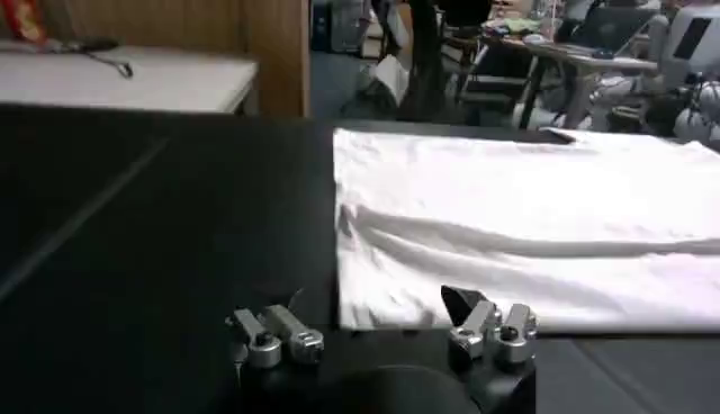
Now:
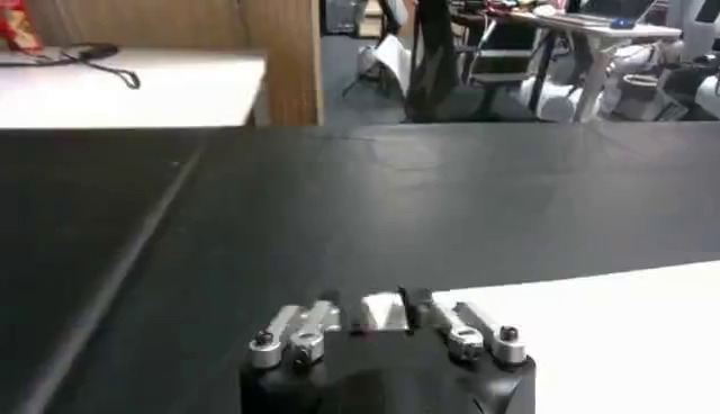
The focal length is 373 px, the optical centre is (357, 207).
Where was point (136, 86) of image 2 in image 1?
[129, 76]
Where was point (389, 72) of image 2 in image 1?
[386, 89]
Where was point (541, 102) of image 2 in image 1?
[531, 128]
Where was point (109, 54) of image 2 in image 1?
[108, 48]
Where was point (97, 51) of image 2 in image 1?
[97, 44]
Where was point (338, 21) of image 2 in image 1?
[342, 41]
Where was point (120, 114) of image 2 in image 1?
[111, 98]
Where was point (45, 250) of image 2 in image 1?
[20, 198]
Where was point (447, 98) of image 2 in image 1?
[437, 114]
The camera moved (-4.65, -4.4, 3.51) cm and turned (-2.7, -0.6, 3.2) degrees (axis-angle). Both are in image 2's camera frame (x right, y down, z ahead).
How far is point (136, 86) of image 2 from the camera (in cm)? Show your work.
Same point in image 1: (129, 76)
Lens distortion: small
Corrected for the turn = (129, 76) rotated by (2.7, 0.6, -3.2) degrees = (123, 70)
Disparity in y = 70 - 86 = -16 px
Pixels from centre = 70 - 207 = -137 px
Depth = (focal length · move down - pixels from centre · move ahead) / disparity = (373 · (-4.4) - (-137) · 3.51) / (-16) = (-1641.2 - (-480.87)) / (-16) = -1160.33 / (-16) = 72.5 cm
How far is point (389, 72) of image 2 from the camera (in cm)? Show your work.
Same point in image 1: (386, 89)
Lens distortion: small
Corrected for the turn = (386, 89) rotated by (2.7, 0.6, -3.2) degrees = (383, 68)
Disparity in x = 383 - 389 = -6 px, too small to triangulate
Depth by eye ≈ 341.3 cm
